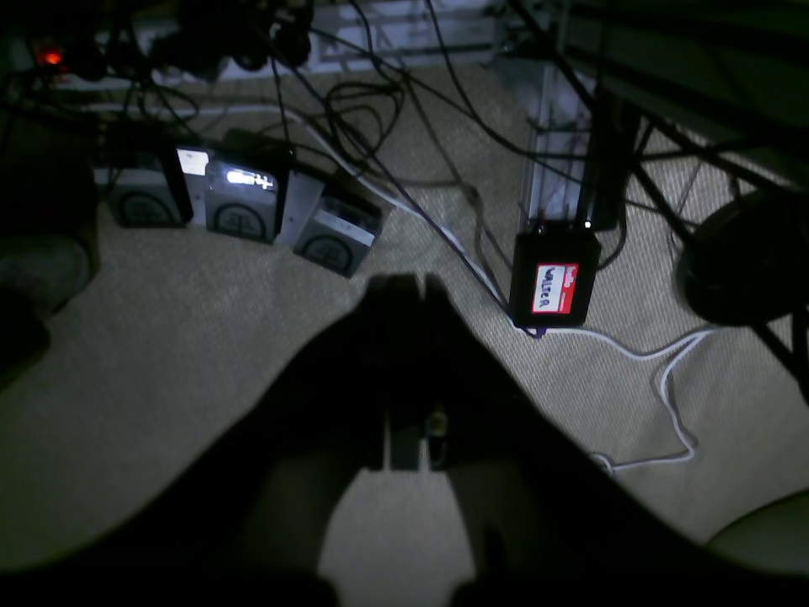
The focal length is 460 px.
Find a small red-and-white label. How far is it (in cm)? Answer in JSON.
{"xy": [556, 275], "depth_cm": 59.2}
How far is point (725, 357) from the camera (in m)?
0.751
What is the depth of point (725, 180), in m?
0.615
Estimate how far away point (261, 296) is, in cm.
68.0
